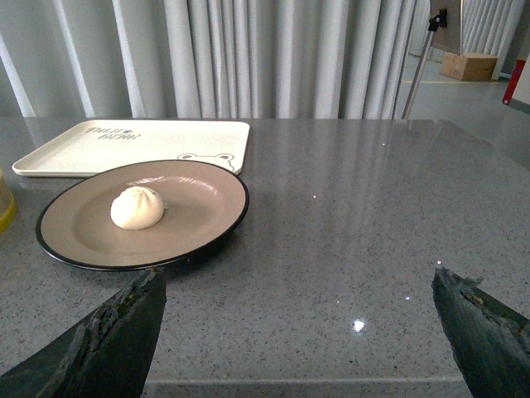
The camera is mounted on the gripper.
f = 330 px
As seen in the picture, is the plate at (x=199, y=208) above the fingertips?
yes
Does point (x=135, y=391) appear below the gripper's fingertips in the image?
yes
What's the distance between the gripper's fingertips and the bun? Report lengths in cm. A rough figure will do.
30
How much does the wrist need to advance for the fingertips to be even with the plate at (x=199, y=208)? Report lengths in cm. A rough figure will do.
27
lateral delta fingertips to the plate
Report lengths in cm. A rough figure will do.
left 9
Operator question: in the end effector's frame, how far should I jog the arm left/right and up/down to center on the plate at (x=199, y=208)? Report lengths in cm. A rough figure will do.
left 9, down 14
